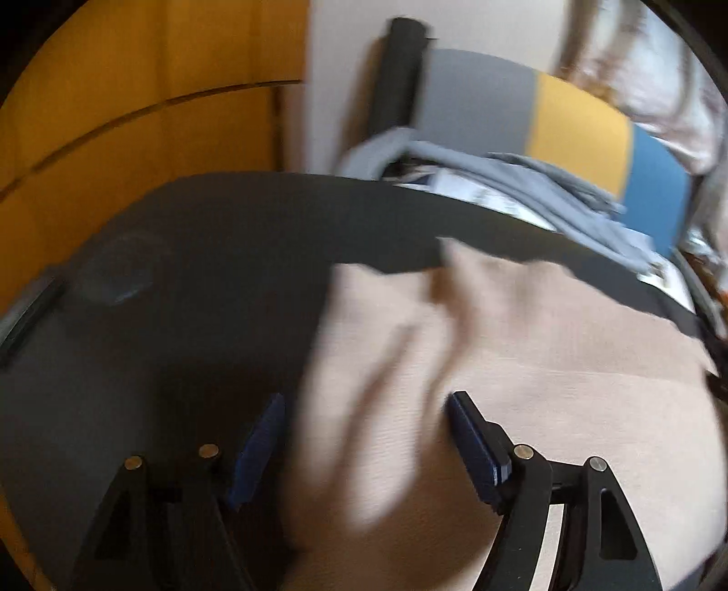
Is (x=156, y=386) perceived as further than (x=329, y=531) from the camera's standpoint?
Yes

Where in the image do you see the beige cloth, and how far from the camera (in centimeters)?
(523, 387), 11.9 centimeters

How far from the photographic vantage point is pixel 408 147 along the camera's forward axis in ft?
2.208

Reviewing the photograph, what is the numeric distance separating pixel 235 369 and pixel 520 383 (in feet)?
0.508

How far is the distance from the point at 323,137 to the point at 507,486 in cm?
140.1

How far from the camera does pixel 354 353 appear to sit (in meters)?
0.135

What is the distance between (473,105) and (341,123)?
63.8 centimetres

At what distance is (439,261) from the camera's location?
23.0 centimetres

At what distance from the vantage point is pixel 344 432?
107 millimetres

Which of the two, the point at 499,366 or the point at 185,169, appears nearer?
the point at 499,366

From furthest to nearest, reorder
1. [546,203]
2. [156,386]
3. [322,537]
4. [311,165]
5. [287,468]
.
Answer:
[311,165]
[546,203]
[156,386]
[287,468]
[322,537]

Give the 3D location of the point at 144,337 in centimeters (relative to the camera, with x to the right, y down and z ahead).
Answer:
(-15.7, 1.5, 15.6)

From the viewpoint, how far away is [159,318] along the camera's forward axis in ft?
0.555

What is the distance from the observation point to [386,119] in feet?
2.631

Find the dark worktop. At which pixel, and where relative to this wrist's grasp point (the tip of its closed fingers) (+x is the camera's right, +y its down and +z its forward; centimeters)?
[204,272], offset (-13.2, -7.2, 7.4)

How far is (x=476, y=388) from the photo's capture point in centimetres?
11.7

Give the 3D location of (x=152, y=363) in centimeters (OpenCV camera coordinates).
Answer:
(-13.8, 3.0, 14.3)

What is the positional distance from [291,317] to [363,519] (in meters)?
0.129

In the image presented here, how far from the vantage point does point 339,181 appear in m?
0.341
